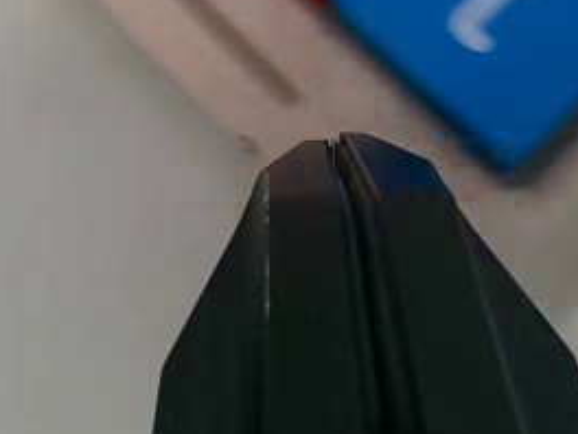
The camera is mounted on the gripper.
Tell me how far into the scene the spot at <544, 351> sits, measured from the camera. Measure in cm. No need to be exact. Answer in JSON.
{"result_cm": 7}
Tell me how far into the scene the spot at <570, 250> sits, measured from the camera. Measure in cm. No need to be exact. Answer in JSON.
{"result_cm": 11}
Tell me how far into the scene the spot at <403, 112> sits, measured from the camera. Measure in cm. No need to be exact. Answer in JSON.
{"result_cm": 11}
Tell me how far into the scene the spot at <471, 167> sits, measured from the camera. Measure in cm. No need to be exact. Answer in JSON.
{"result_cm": 11}
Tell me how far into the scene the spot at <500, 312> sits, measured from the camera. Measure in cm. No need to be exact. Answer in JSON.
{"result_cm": 7}
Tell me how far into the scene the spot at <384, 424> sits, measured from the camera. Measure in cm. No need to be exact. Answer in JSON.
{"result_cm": 6}
